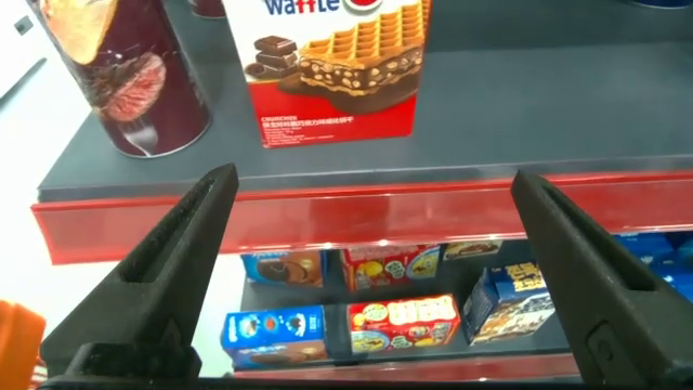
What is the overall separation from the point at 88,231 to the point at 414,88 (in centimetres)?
21.4

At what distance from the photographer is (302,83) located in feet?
0.636

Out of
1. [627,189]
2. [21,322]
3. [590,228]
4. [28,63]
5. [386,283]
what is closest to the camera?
[590,228]

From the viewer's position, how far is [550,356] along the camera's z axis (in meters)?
0.512

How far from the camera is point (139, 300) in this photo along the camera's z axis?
75 millimetres

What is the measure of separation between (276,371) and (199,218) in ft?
1.597

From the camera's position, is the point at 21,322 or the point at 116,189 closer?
the point at 116,189

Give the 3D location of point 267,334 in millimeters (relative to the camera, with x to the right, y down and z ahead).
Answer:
(-102, 178, 465)

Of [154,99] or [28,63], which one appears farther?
[28,63]

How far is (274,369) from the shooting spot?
0.515m

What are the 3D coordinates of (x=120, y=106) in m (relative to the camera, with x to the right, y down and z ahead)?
(-0.126, -0.052, 0.198)

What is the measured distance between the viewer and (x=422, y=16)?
0.172m

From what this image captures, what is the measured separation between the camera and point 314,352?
489 millimetres

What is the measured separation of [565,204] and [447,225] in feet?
0.387

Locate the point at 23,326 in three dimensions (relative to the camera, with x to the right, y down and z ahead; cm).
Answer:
(-28.6, 11.4, 31.2)

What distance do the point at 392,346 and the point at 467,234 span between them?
0.338 metres

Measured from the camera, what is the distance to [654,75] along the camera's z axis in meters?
0.270

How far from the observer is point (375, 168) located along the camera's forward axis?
0.212 meters

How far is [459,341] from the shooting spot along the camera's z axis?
527mm

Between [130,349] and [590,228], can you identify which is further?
[590,228]

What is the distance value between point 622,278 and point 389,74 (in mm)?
147

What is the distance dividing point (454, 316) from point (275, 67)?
0.407 metres

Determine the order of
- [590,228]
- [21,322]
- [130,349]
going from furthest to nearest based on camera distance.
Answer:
[21,322] > [590,228] > [130,349]
